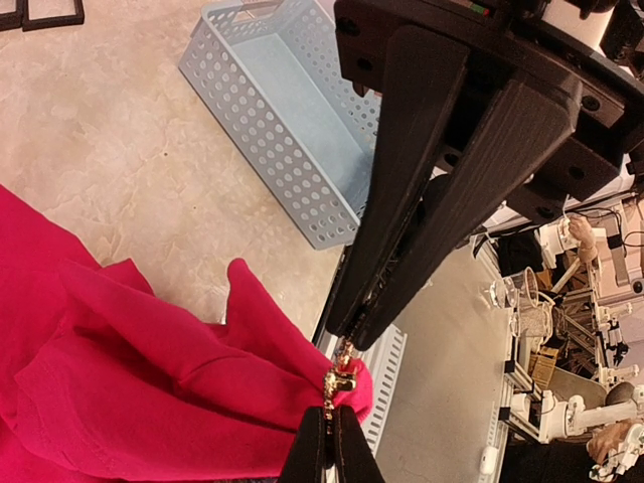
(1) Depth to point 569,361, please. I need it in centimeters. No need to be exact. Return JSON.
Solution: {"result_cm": 268}
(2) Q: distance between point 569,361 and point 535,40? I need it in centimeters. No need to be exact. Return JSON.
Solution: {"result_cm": 372}
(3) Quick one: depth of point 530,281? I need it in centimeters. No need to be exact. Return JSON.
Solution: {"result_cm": 67}
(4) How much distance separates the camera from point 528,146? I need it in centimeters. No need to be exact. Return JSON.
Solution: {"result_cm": 7}
